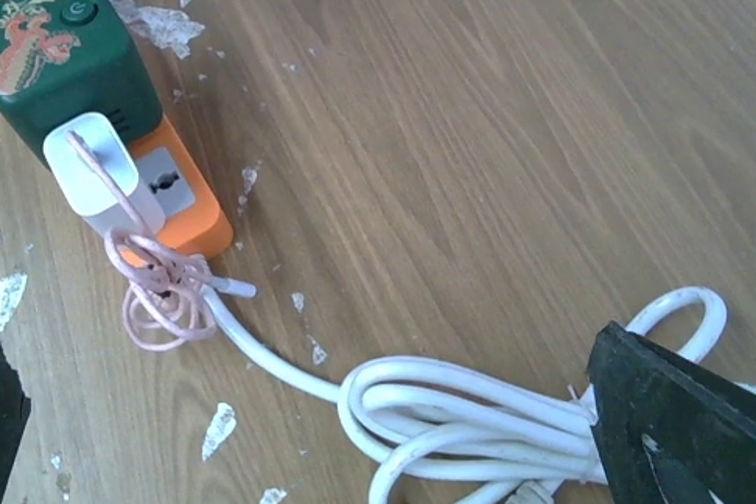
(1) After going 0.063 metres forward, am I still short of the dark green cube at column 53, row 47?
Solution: Yes.
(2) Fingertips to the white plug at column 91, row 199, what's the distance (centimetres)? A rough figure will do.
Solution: 15 centimetres.
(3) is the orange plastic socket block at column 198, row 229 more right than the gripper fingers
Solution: No.
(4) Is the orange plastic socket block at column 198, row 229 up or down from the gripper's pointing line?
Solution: Down.
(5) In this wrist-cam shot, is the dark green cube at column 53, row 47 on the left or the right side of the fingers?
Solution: Left.
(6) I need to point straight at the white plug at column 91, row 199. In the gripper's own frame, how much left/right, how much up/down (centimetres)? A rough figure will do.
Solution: Left 8 centimetres / down 4 centimetres.
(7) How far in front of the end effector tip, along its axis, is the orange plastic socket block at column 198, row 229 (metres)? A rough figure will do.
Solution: 0.15 metres.
